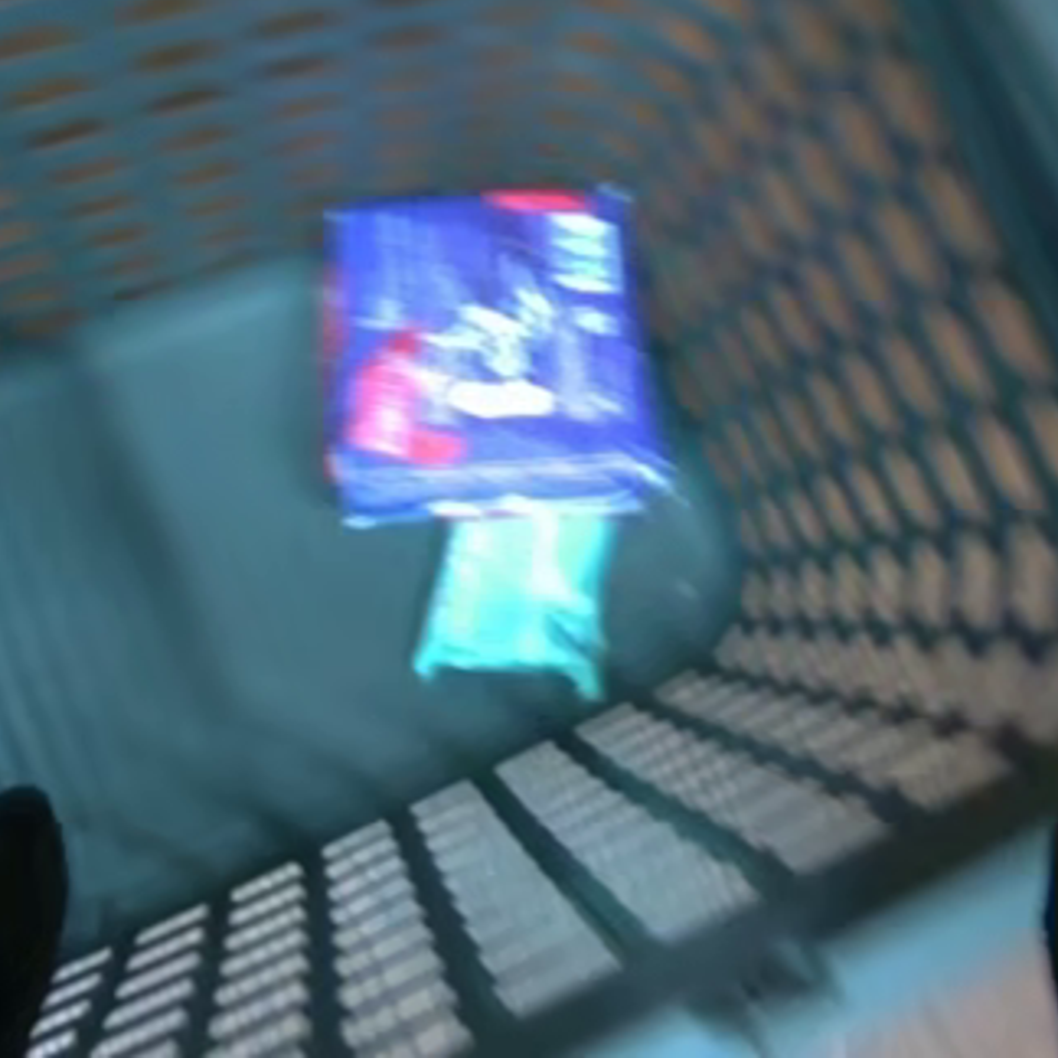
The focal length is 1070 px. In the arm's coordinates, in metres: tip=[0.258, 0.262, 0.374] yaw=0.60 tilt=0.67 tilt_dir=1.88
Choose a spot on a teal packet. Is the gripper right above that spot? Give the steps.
Teal packet: at (514, 618)
Going straight down, the gripper lands at: (344, 704)
Offset right in the picture ≈ 0.065 m
Offset up in the picture ≈ 0.035 m
Picture right, in the arm's axes = (cos(yaw), sin(yaw)) = (cos(0.60), sin(0.60)) = (0.825, 0.565)
Picture up, in the arm's axes = (-sin(yaw), cos(yaw)) = (-0.565, 0.825)
Move = offset right · picture right + offset up · picture up = 0.065 · (0.825, 0.565) + 0.035 · (-0.565, 0.825) = (0.034, 0.066) m
New position = tip + move = (0.258, 0.262) + (0.034, 0.066) = (0.292, 0.328) m
Distance to move = √(0.034² + 0.066²) = 0.074 m
Lined up (within 0.02 m)? 0.074 ≥ 0.02, so no
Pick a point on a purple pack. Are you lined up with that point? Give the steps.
Purple pack: at (491, 419)
Going straight down, the gripper lands at: (344, 704)
Offset right in the picture ≈ 0.046 m
Offset up in the picture ≈ 0.104 m
Picture right, in the arm's axes = (cos(yaw), sin(yaw)) = (cos(0.60), sin(0.60)) = (0.825, 0.565)
Picture up, in the arm's axes = (-sin(yaw), cos(yaw)) = (-0.565, 0.825)
Move = offset right · picture right + offset up · picture up = 0.046 · (0.825, 0.565) + 0.104 · (-0.565, 0.825) = (-0.021, 0.112) m
New position = tip + move = (0.258, 0.262) + (-0.021, 0.112) = (0.237, 0.374) m
Distance to move = √((-0.021)² + 0.112²) = 0.114 m
Lined up (within 0.02 m)? 0.114 ≥ 0.02, so no
